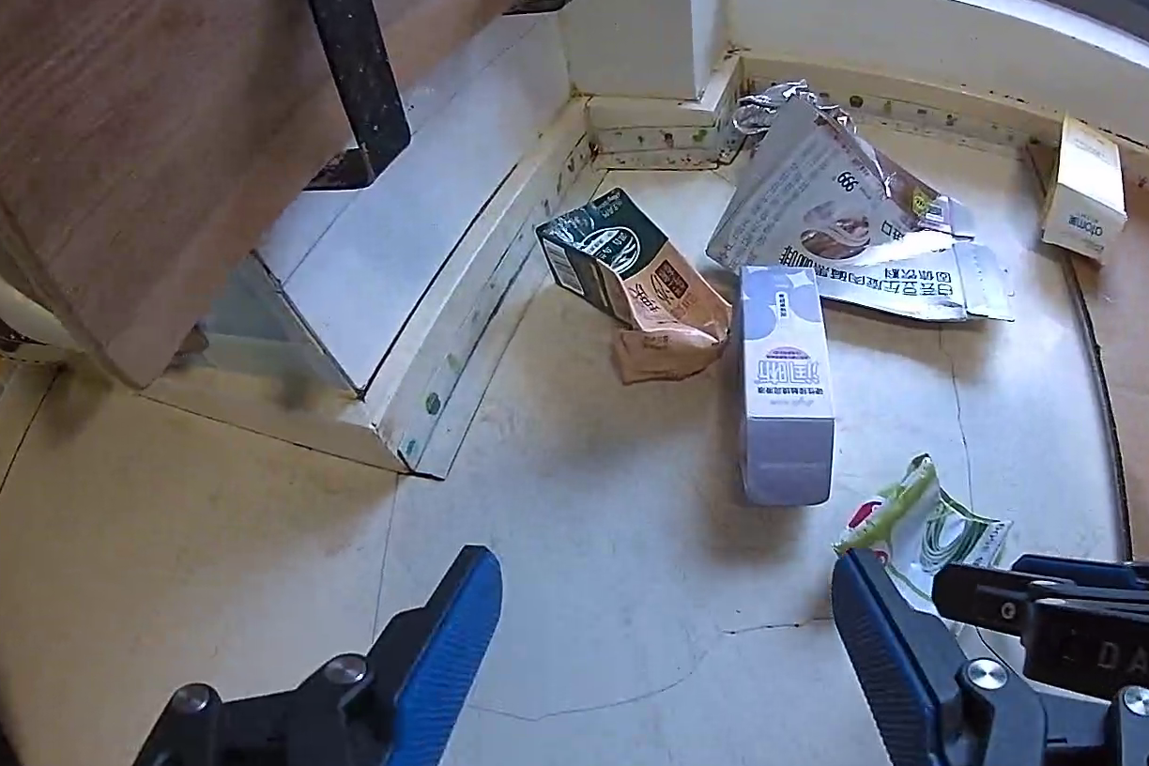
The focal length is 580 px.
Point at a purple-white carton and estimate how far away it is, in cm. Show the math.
Pixel: (785, 382)
Opposite edges: (741, 386), (832, 384)
Size in the image = √((832 - 741)² + (386 - 384)²) = 91 px
True size ≈ 3.7 cm
Distance from the camera = focal length · true size / size in the image = 580 · 3.7 / 91 = 23.6 cm
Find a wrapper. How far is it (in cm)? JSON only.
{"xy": [928, 528], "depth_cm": 21.7}
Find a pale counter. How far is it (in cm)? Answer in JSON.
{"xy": [625, 730], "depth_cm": 18.9}
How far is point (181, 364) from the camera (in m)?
0.25
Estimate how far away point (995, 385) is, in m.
0.26
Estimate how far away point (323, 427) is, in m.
0.24
